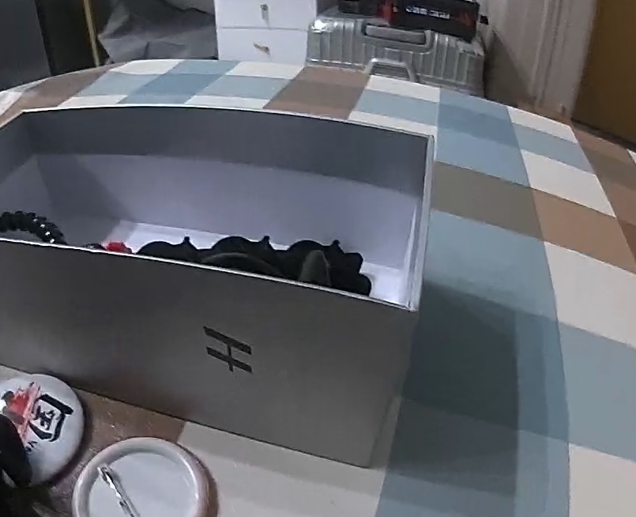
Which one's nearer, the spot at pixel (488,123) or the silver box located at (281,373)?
the silver box located at (281,373)

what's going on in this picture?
a grey box with some black items inside sits on a checkered tablecloth next to a couple of round pin badges, with a silver case and white drawers in the background.

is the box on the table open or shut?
open at the top

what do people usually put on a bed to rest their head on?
a pillow

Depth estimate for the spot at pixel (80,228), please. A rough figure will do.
22 cm

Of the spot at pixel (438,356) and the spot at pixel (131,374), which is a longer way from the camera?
the spot at pixel (438,356)

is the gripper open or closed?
can't tell, the gripper's jaws aren't clearly visible here.

